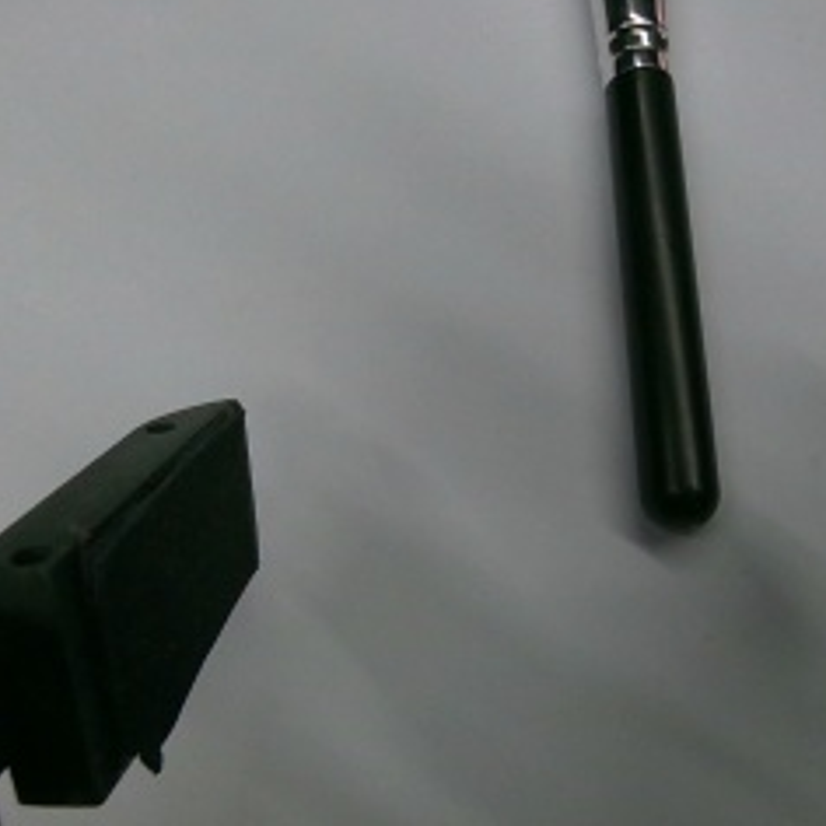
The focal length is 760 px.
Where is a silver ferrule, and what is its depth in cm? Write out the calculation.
Location: (621, 40)
Endpoints: (595, 35), (664, 25)
Apparent size = √((664 - 595)² + (35 - 25)²) = 70 px
True size ≈ 1.2 cm
Distance from the camera = focal length · true size / apparent size = 760 · 1.2 / 70 = 13.0 cm
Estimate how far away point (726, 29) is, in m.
0.142
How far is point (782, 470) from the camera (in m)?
0.120
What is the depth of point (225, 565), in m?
0.083
